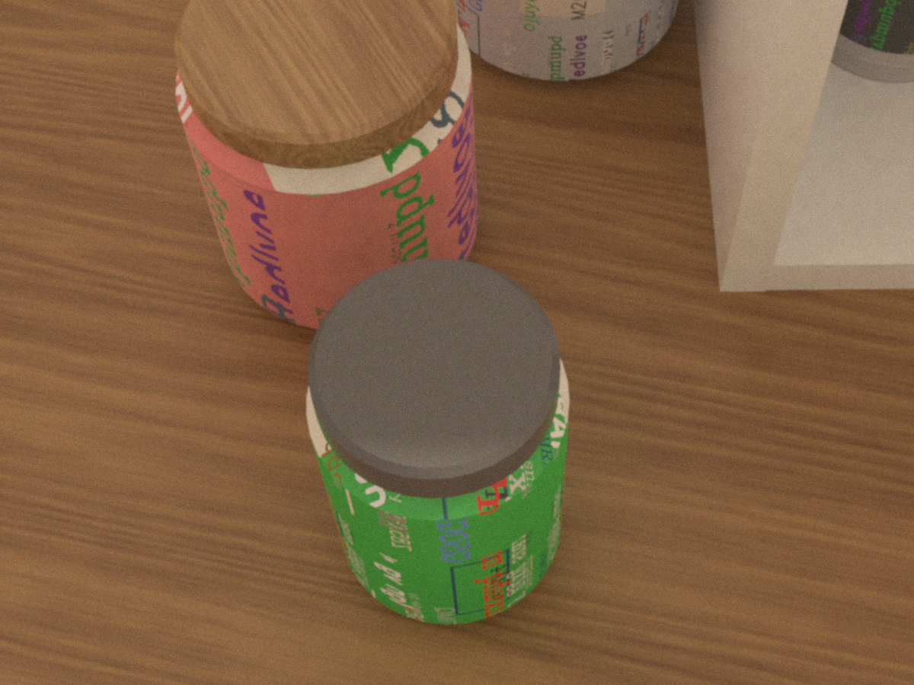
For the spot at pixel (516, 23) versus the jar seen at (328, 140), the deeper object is the spot at pixel (516, 23).
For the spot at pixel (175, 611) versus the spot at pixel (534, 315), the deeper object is the spot at pixel (175, 611).
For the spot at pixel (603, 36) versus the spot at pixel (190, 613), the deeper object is the spot at pixel (603, 36).
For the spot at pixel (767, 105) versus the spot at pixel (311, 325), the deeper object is the spot at pixel (311, 325).
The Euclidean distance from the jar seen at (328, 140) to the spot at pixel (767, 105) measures 0.12 metres.
